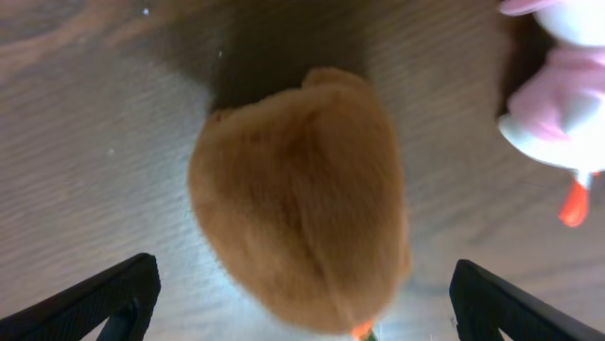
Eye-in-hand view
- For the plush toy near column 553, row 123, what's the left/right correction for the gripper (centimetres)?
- Right 12 centimeters.
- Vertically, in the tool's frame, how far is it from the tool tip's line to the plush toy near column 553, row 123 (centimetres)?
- Up 3 centimeters.
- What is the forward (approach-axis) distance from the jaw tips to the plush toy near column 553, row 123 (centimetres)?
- 6 centimeters.
